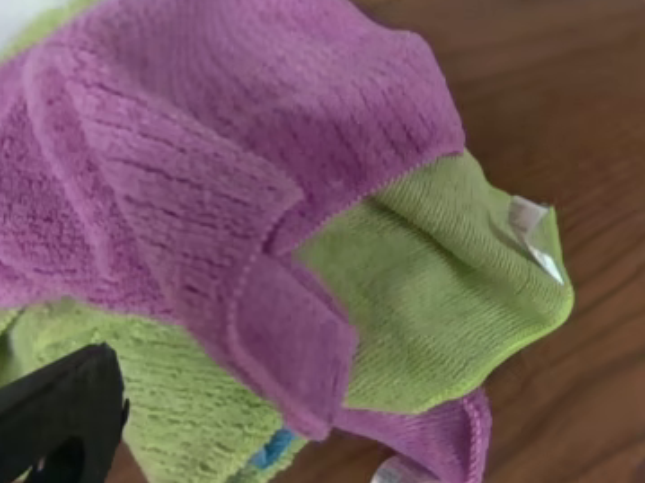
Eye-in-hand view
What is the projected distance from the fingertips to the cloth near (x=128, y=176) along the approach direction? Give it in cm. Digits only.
6.2
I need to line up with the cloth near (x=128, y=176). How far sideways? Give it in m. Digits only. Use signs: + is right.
-0.069
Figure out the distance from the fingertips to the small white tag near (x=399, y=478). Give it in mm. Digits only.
136
